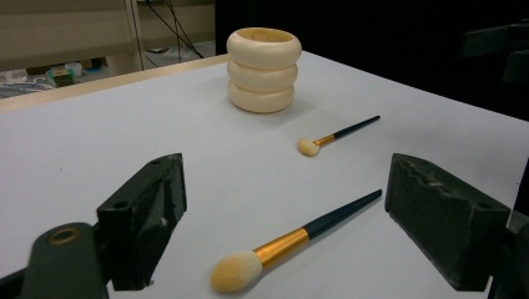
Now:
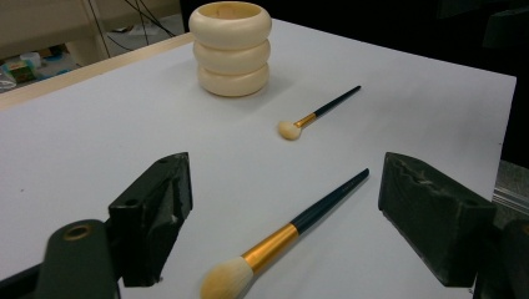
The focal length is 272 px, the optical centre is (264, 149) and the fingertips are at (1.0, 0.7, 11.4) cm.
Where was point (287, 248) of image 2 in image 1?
[297, 250]
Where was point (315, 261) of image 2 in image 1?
[323, 266]
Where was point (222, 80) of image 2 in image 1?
[250, 96]
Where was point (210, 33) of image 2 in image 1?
[244, 52]
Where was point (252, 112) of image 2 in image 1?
[274, 128]
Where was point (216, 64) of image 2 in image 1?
[246, 80]
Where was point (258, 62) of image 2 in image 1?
[285, 84]
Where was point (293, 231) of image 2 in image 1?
[304, 235]
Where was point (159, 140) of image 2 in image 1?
[182, 143]
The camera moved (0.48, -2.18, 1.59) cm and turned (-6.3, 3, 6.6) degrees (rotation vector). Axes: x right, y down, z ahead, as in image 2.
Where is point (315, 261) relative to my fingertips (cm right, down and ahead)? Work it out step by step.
In image 1: (323, 266)
Lens distortion: small
With the camera's turn undone = (323, 266) rotated by (6.3, -3, -6.6) degrees = (317, 225)
Parallax in y = 225 - 261 = -36 px
Pixels from centre = 225 - 149 = 76 px
Depth = (focal length * move down - pixels from centre * move ahead) / parallax = (272 * (-2.18) - 76 * 1.59) / (-36) = (-592.96 - 120.84) / (-36) = -713.8 / (-36) = 19.8 cm
Right of the camera = (x - centre x) * depth / focal length = (315 - 264) * 19.8 / 272 = 3.7 cm
Down from the camera = (y - centre y) * depth / focal length = (261 - 149) * 19.8 / 272 = 8.2 cm
From the fingertips = (right, down, depth) - fingertips = (3.7, 8.2, 19.8) - (1.0, 0.7, 11.4) = (2.7, 7.5, 8.4) cm
Between the fingers? no
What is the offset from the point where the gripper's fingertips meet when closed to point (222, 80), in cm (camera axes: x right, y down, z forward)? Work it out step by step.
In image 1: (250, 96)
Lens distortion: small
With the camera's turn undone = (250, 96) rotated by (6.3, -3, -6.6) degrees = (227, 67)
Parallax in y = 67 - 80 = -13 px
Pixels from centre = 67 - 149 = -82 px
Depth = (focal length * move down - pixels from centre * move ahead) / parallax = (272 * (-2.18) - (-82) * 1.59) / (-13) = (-592.96 - (-130.38)) / (-13) = -462.58 / (-13) = 35.6 cm
Right of the camera = (x - centre x) * depth / focal length = (222 - 264) * 35.6 / 272 = -5.5 cm
Down from the camera = (y - centre y) * depth / focal length = (80 - 149) * 35.6 / 272 = -9.0 cm
From the fingertips = (right, down, depth) - fingertips = (-5.5, -9.0, 35.6) - (1.0, 0.7, 11.4) = (-6.5, -9.7, 24.2) cm
Between the fingers? no
